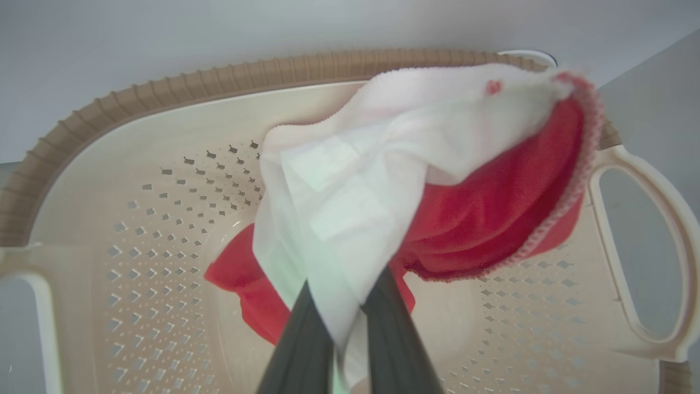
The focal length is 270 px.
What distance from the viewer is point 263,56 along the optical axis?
4.88 inches

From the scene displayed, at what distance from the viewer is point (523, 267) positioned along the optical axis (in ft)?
0.573

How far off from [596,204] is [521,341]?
0.340 feet

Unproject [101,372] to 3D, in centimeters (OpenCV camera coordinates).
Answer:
(-14.6, 10.8, 14.5)

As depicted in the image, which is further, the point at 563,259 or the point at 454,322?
the point at 454,322

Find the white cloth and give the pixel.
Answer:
[350, 219]

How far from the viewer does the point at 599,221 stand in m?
0.132

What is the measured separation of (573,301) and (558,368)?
4.3cm

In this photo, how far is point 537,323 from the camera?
0.539 ft

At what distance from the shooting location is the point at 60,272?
13.3cm

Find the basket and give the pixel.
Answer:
(164,93)

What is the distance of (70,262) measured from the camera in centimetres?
13.5

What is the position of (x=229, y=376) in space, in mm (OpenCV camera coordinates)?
(-102, 160, 219)

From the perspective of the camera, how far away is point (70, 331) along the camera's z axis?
5.30 inches

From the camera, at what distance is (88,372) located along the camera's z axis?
0.139 m

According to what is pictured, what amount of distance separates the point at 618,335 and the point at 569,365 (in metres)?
0.035

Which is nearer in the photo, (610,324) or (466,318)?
(610,324)
